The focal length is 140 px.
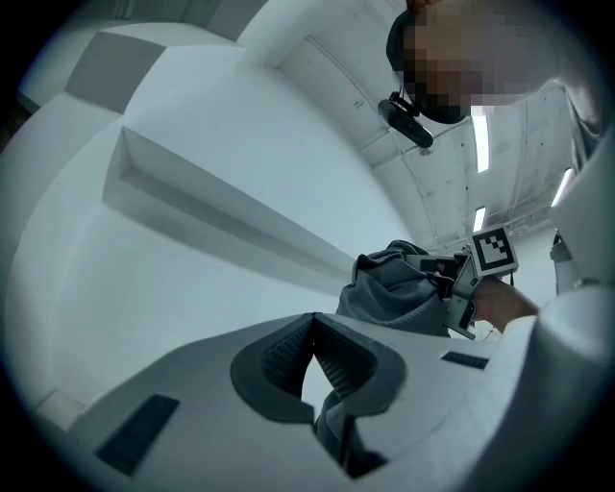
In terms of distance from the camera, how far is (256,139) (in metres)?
0.411

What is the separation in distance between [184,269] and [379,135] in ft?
6.439

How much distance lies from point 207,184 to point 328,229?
421 mm

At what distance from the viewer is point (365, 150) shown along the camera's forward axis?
1492 mm

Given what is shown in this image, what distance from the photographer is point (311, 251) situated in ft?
1.999

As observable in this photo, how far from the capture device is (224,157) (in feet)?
1.035

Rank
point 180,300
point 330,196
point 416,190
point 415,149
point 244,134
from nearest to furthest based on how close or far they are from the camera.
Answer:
1. point 180,300
2. point 244,134
3. point 330,196
4. point 415,149
5. point 416,190

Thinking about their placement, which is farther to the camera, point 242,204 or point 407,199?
point 407,199

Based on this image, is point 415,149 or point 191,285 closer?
point 191,285

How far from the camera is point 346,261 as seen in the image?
0.674m

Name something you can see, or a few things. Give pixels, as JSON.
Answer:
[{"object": "garment", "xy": [398, 294]}]

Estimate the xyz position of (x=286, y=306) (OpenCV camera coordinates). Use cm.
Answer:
(-8.2, 22.9, 51.1)

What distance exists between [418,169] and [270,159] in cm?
206.3

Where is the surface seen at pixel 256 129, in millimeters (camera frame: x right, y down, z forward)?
(-190, -415, 425)

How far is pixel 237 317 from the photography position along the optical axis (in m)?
0.379

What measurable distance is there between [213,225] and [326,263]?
521mm

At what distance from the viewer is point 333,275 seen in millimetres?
758

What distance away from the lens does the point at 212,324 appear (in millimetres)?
325
